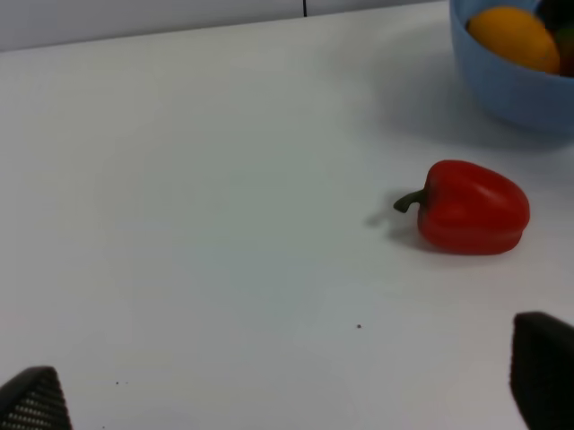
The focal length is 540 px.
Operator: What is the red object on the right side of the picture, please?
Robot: It is a red pepper with a green stem, possibly a toy one.
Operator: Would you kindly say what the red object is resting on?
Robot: The red object is resting on a white, flat surface.
Operator: How far into the scene is the bowl at column 511, row 85, counting from the camera, in millimetres?
Robot: 462
Operator: depth of the surface at column 256, row 339
Report lengths in millimetres.
Robot: 414
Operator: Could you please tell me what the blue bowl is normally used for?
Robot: Holding or serving food
Operator: For this image, is the camera closer to the surface at column 182, row 28 or not, when compared with the surface at column 21, row 334? Return a boolean.
Robot: False
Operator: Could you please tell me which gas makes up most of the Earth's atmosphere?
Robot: Nitrogen
Operator: The surface at column 256, row 339 and the bowl at column 511, row 85: distance, in millimetres?
Robot: 297
